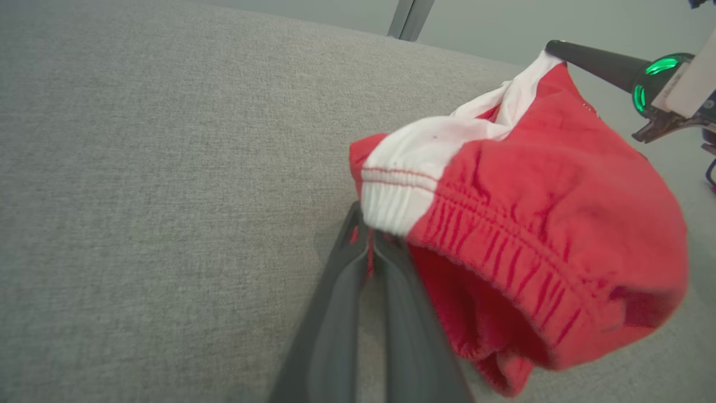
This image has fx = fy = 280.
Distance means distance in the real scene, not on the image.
the spot at pixel column 479, row 93 → the spot at pixel column 257, row 253 length: 10 inches.
the spot at pixel column 185, row 215 distance from the spot at pixel column 394, row 98: 7 inches.
lens-to-spot at pixel column 204, row 18 distance: 9 inches.
true distance the spot at pixel column 150, row 352 to the spot at pixel column 204, row 18: 10 inches.
depth at the spot at pixel column 257, row 253: 5 inches.
camera-to-spot at pixel column 185, row 215 distance: 5 inches.
closer one (the spot at pixel column 179, row 33, the spot at pixel column 150, row 352): The spot at pixel column 150, row 352.
